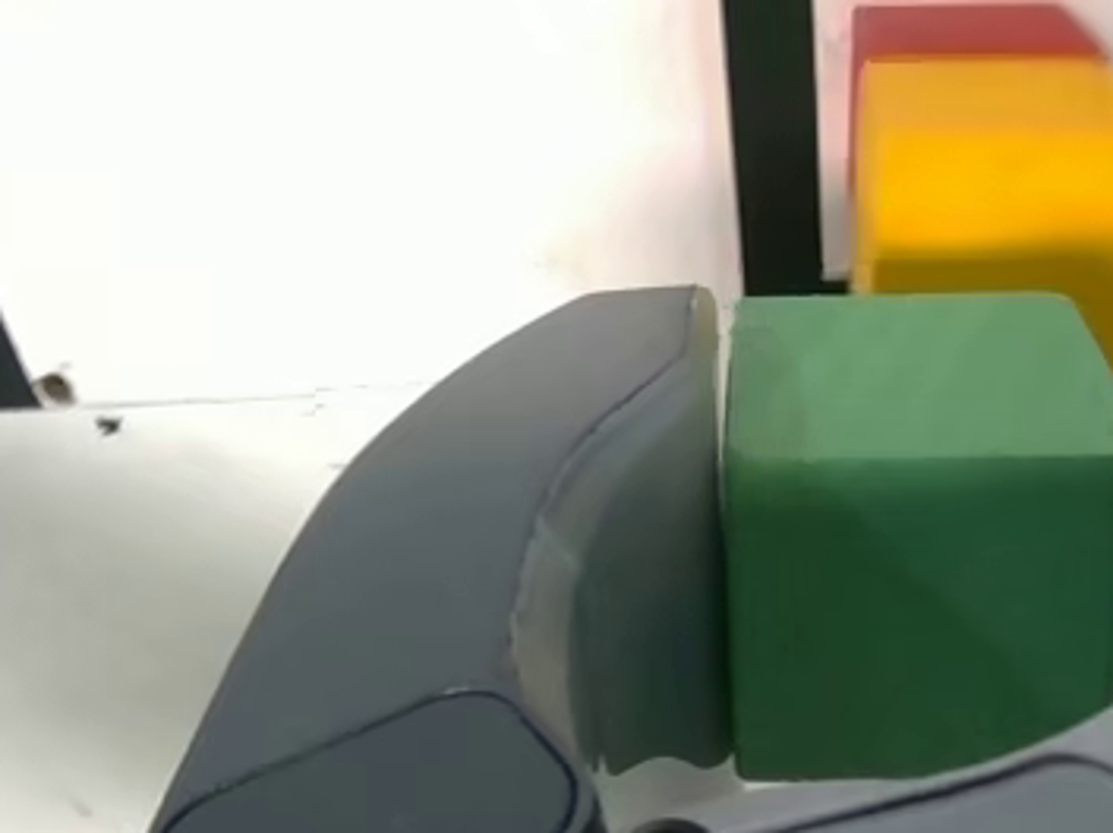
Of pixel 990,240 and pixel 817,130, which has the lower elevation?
Pixel 817,130
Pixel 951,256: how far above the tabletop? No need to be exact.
Roughly 82 mm
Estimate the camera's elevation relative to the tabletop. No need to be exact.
Roughly 247 mm
